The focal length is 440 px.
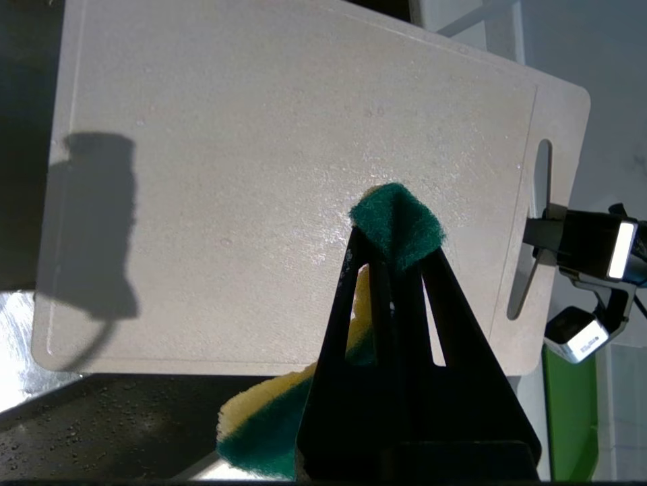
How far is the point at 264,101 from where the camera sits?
0.282 meters

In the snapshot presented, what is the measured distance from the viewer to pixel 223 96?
274 millimetres

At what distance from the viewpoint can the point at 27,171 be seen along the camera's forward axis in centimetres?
42.0

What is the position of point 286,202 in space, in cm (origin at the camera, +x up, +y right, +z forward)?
(2.7, -2.4, 29.7)

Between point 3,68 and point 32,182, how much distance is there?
0.100 metres

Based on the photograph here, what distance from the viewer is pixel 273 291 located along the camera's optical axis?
0.301 metres

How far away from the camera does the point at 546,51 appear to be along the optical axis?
555mm

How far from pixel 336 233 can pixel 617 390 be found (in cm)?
97.4

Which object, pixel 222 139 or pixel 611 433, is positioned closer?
pixel 222 139

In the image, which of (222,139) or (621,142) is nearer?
(222,139)

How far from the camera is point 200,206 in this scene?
278 mm

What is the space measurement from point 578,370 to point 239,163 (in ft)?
2.961

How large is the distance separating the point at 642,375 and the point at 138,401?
100.0 centimetres

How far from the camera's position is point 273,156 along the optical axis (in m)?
0.289

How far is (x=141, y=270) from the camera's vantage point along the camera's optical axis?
271 mm

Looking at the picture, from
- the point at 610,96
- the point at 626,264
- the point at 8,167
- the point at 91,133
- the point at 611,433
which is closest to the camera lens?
the point at 91,133

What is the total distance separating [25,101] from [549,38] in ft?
1.941

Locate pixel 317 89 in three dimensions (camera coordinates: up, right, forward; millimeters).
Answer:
(101, -4, 292)

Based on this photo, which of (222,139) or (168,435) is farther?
(168,435)

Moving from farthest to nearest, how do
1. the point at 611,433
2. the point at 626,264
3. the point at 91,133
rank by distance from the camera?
the point at 611,433, the point at 626,264, the point at 91,133

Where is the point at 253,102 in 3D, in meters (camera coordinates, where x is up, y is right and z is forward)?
(0.088, -0.044, 0.280)

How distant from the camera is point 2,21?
40.8 cm

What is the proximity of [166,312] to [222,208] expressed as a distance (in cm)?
7.3
